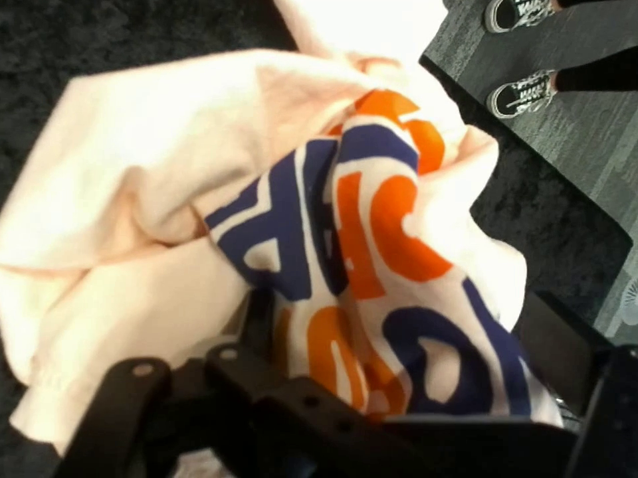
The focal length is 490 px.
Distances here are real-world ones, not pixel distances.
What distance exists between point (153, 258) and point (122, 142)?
0.111ft

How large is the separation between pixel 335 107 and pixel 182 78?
5.1 centimetres

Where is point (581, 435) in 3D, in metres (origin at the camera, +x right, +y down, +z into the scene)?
(0.043, 0.033, 0.082)

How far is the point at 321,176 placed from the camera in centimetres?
14.0

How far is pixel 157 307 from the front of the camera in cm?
13.7

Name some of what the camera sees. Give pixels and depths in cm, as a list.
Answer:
- crumpled pale peach cloth [147, 192]: 13.1 cm

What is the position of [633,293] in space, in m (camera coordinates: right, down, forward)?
(1.091, 0.188, 1.718)

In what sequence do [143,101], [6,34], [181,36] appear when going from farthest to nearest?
[181,36]
[6,34]
[143,101]

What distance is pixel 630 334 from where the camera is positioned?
69.45 inches

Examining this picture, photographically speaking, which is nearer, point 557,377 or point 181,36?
point 557,377

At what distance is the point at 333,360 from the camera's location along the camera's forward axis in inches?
5.21

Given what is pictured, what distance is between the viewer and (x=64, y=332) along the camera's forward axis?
0.442 ft

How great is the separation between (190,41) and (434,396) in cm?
14.5

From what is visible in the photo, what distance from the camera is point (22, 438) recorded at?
0.581 ft

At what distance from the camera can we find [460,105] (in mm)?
229

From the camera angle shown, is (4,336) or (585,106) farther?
(585,106)

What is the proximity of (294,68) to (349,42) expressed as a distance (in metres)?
0.03

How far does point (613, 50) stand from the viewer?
1.39 meters
